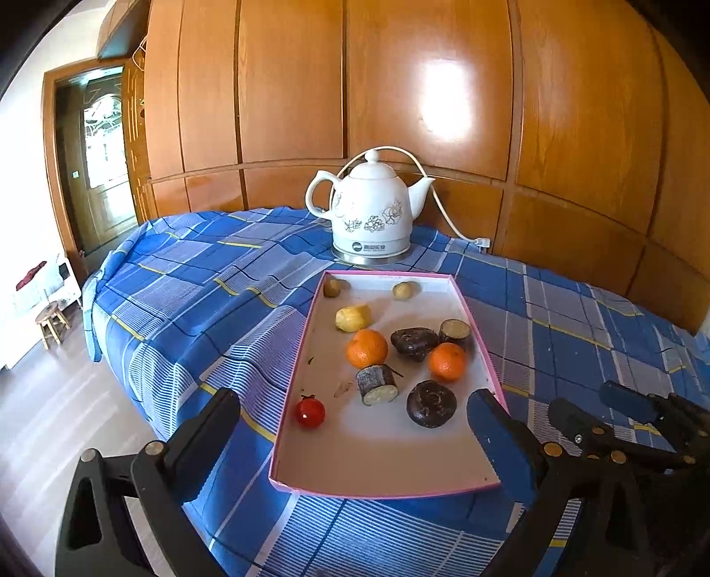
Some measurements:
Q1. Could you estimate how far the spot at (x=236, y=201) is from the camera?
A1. 83.9 cm.

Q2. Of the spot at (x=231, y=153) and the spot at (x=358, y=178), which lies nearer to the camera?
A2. The spot at (x=358, y=178).

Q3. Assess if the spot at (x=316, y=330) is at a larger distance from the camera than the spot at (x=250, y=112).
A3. No.

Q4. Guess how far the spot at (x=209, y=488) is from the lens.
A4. 17.3 cm.

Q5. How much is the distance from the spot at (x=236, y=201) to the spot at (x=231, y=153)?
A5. 17.4 cm.

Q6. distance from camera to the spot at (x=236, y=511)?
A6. 16.2 cm.

